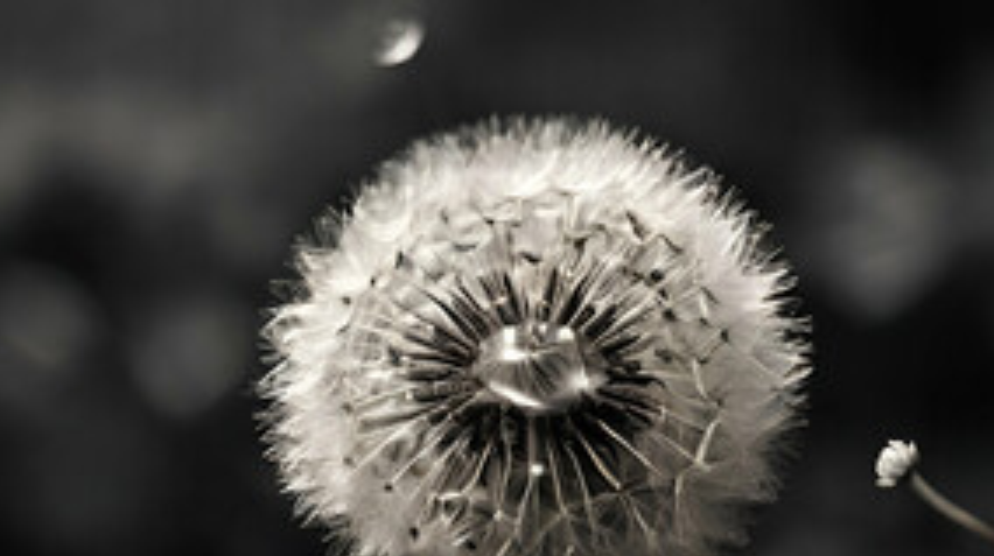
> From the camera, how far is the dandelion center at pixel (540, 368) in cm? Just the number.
21.5
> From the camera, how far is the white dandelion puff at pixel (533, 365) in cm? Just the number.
21.5
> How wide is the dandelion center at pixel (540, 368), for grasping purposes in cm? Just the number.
1.1
